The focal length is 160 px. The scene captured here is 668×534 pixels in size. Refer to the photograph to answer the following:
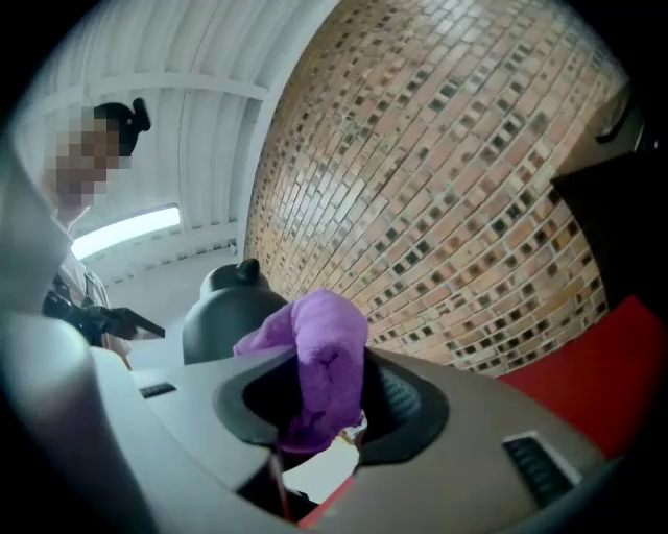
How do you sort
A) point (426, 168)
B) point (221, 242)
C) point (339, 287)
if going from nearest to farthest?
1. point (426, 168)
2. point (339, 287)
3. point (221, 242)

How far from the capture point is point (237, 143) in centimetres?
119.5

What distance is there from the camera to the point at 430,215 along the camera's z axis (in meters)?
0.496

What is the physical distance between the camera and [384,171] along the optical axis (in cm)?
55.2

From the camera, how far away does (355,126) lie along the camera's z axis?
21.85 inches

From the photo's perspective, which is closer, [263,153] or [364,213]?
[364,213]

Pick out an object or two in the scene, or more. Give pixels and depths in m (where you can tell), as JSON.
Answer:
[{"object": "cloth", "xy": [326, 355], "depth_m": 0.084}, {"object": "kettle", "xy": [227, 313]}]

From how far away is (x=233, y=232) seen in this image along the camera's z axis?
1.924 m

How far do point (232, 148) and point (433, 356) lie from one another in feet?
7.462

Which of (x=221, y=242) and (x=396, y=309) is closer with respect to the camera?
(x=396, y=309)

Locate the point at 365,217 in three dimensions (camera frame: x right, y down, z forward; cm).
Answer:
(14.9, -20.7, 67.0)

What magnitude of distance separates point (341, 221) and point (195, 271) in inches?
83.62

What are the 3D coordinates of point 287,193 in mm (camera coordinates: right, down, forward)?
(-297, -472, 973)

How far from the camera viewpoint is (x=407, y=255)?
1.957 ft

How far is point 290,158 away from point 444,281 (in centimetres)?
106.3

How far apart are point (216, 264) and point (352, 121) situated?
227.1 cm

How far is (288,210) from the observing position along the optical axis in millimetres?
1014

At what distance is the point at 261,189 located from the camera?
1184mm
